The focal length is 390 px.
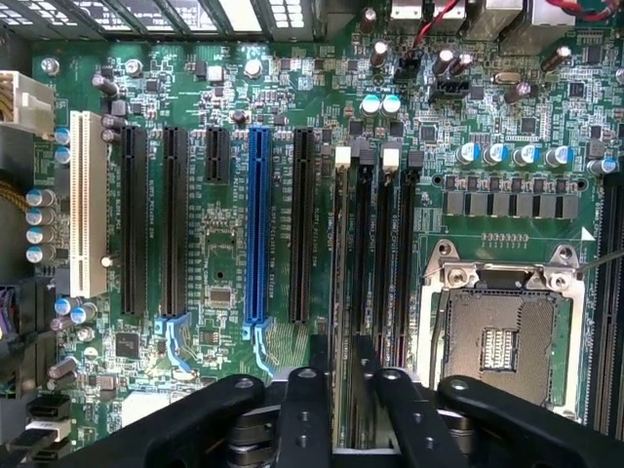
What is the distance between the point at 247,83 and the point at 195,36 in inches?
1.27

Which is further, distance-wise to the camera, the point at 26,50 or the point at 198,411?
the point at 26,50

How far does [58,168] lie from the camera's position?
185mm

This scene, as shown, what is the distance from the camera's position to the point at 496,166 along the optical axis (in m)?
0.179

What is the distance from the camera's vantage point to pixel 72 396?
0.643 feet

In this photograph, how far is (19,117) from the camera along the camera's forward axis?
166mm

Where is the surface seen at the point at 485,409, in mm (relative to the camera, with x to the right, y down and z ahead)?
(42, 41, 91)

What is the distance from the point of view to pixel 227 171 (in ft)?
0.603

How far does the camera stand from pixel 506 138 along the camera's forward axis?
0.178 m

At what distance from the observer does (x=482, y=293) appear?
180mm

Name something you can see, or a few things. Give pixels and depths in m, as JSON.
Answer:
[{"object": "bare processor socket", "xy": [498, 342], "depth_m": 0.182}, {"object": "ram", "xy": [340, 253], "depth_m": 0.183}]

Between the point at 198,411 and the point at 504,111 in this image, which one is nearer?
the point at 198,411

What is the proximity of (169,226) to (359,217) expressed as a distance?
0.089 m

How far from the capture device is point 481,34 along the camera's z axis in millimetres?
170

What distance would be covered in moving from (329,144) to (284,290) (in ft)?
0.241

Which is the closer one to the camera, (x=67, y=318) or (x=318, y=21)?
(x=318, y=21)

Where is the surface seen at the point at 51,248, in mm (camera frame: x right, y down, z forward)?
(-130, 5, 190)

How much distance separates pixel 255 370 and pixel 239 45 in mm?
159
